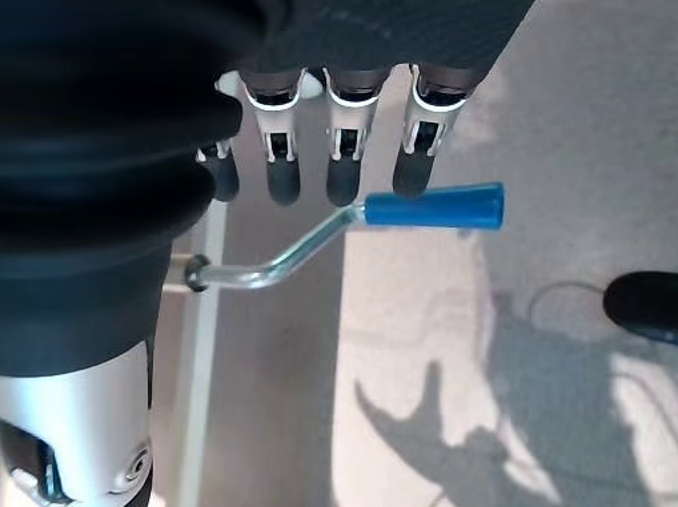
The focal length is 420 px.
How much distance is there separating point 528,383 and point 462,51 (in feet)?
1.674

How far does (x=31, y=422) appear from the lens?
0.240 feet

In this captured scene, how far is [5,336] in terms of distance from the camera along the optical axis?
6.1cm

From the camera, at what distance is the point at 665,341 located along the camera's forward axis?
0.466 metres

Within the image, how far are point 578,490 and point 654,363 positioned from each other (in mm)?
161

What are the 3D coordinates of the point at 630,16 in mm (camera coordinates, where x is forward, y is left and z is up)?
(531, -330, 268)

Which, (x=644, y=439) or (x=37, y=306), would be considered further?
(x=644, y=439)

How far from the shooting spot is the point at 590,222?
52.0cm

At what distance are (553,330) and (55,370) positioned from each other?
0.546 meters

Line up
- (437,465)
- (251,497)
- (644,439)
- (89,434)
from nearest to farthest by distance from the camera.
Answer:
(89,434) → (644,439) → (437,465) → (251,497)

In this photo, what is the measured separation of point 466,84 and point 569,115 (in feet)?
1.576

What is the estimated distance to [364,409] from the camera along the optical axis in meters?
0.585

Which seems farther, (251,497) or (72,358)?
(251,497)

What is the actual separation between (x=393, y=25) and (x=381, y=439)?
0.575 metres

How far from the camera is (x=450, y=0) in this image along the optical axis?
2.94 inches

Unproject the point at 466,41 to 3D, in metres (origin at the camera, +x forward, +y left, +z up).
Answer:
(0.088, -0.024, 0.041)

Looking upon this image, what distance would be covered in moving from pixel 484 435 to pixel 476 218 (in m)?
0.396

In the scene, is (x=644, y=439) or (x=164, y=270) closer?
(x=164, y=270)

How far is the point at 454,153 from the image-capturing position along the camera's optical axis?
590mm

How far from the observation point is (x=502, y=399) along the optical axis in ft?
1.718

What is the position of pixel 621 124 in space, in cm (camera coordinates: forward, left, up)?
(52.1, -31.6, 14.4)

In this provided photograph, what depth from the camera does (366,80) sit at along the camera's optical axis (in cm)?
13.8

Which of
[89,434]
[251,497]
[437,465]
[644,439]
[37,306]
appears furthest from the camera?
[251,497]
